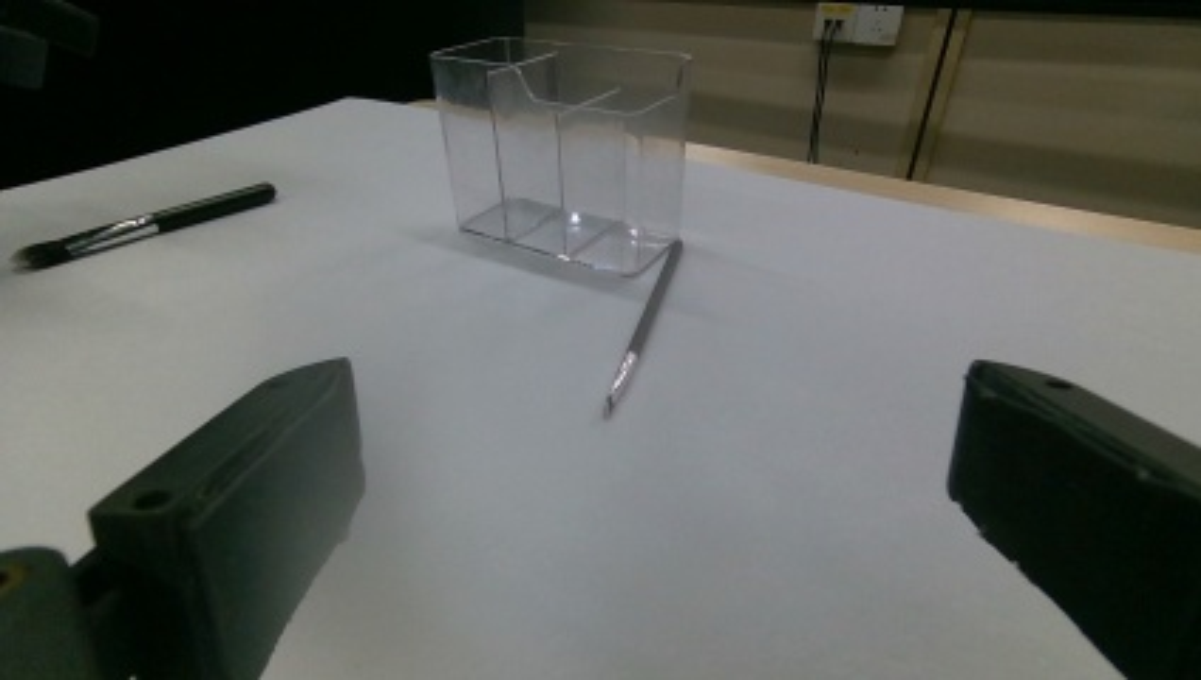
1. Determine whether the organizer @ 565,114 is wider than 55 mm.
yes
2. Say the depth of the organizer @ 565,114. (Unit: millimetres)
Around 289 mm.
